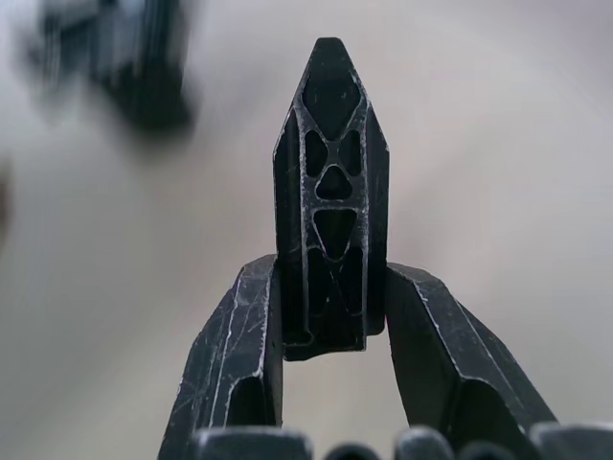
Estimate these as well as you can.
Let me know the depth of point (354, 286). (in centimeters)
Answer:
8.6 centimeters
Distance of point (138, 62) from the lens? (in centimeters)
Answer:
16.6 centimeters
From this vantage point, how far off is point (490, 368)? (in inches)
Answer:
2.4 inches
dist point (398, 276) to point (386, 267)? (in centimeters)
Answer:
0.7 centimeters
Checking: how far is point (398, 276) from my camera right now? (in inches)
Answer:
3.2 inches
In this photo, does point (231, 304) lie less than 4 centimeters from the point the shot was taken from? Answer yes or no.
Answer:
No
